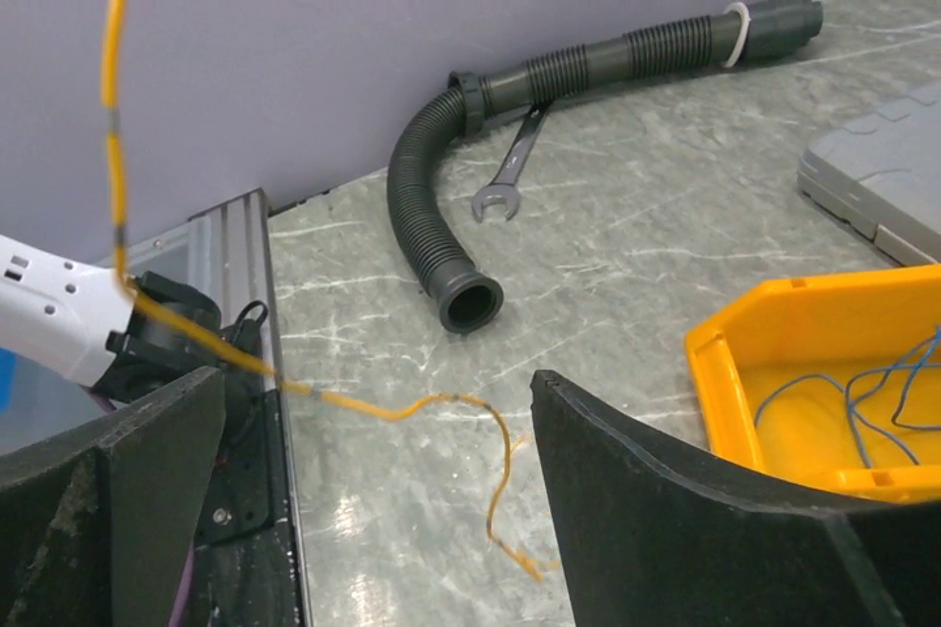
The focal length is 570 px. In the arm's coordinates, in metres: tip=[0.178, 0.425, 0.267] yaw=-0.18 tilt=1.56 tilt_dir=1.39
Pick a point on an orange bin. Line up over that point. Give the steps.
Orange bin: pixel (831, 325)
Going straight down, the gripper lands at: (515, 601)
Gap right in the image: about 0.212 m
Gap up in the image: about 0.126 m
Image right, in the arm's axes = (cos(yaw), sin(yaw)) = (cos(-0.18), sin(-0.18)) = (0.984, -0.179)
Image up, in the arm's axes = (-sin(yaw), cos(yaw)) = (0.179, 0.984)
Move = gap right * image right + gap up * image up = 0.212 * (0.984, -0.179) + 0.126 * (0.179, 0.984) = (0.231, 0.086) m
Goal = tip + move = (0.178, 0.425) + (0.231, 0.086) = (0.409, 0.511) m
Distance to move = sqrt(0.231^2 + 0.086^2) = 0.246 m
Lined up to begin with (within 0.02 m)? 0.246 >= 0.02, so no
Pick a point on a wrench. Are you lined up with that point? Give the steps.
Wrench: pixel (499, 192)
Going straight down, the gripper lands at: (515, 601)
Gap right in the image: about 0.033 m (as if seen from straight overhead; perspective puts the point's pixel left of the landing spot)
Gap up in the image: about 0.349 m
Image right, in the arm's axes = (cos(yaw), sin(yaw)) = (cos(-0.18), sin(-0.18)) = (0.984, -0.179)
Image up, in the arm's axes = (-sin(yaw), cos(yaw)) = (0.179, 0.984)
Move = gap right * image right + gap up * image up = 0.033 * (0.984, -0.179) + 0.349 * (0.179, 0.984) = (0.095, 0.338) m
Goal = tip + move = (0.178, 0.425) + (0.095, 0.338) = (0.273, 0.763) m
Distance to move = sqrt(0.095^2 + 0.338^2) = 0.351 m
Lined up (within 0.02 m)? 0.351 >= 0.02, so no
